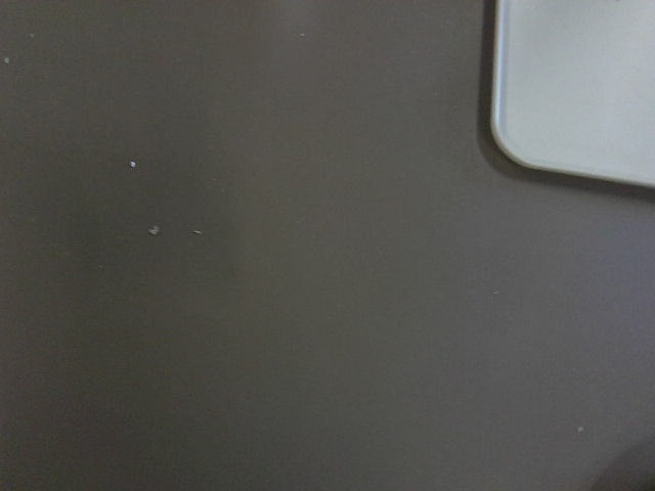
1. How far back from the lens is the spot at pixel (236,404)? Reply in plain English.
The image puts the spot at pixel (236,404) at a depth of 12.1 inches.
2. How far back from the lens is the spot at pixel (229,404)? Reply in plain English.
The image puts the spot at pixel (229,404) at a depth of 12.1 inches.
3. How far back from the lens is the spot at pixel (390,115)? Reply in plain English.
The image puts the spot at pixel (390,115) at a depth of 14.1 inches.
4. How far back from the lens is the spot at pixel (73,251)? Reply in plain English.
The image puts the spot at pixel (73,251) at a depth of 12.3 inches.
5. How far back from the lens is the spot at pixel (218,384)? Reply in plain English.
The image puts the spot at pixel (218,384) at a depth of 12.2 inches.
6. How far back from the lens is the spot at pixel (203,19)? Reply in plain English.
The image puts the spot at pixel (203,19) at a depth of 13.9 inches.
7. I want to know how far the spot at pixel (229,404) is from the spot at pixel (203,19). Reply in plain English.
The direct distance between the spot at pixel (229,404) and the spot at pixel (203,19) works out to 10.9 inches.
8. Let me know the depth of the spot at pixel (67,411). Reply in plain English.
The spot at pixel (67,411) is at a depth of 11.6 inches.
